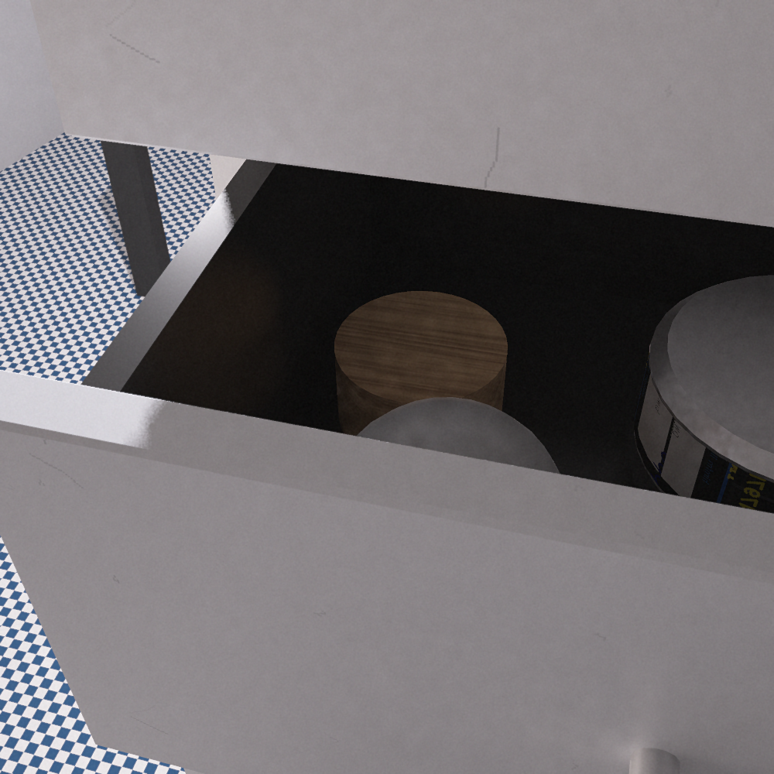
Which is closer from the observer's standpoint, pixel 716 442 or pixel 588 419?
pixel 716 442

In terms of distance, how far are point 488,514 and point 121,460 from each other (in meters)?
0.05

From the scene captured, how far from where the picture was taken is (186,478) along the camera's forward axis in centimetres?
14.1

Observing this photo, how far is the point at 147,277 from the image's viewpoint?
95.00 inches

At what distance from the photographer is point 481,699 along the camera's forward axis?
0.527 ft

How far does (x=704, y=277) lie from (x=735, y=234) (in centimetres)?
1.9

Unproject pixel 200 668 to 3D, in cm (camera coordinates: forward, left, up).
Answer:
(18.0, 3.5, -5.2)

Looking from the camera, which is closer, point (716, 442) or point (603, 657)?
point (603, 657)

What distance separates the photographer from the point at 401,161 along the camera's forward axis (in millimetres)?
151

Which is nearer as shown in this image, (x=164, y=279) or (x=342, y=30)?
(x=342, y=30)

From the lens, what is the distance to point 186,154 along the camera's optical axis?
2.99 metres

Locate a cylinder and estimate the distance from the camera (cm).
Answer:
(416, 355), 27.1 cm

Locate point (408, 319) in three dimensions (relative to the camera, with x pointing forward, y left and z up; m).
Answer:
(0.283, -0.006, 0.020)

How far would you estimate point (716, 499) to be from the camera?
244 mm

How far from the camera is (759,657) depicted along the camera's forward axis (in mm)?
134

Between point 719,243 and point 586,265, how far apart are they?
0.04 metres

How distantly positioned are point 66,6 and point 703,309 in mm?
187

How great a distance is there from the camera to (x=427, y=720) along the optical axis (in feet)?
0.56
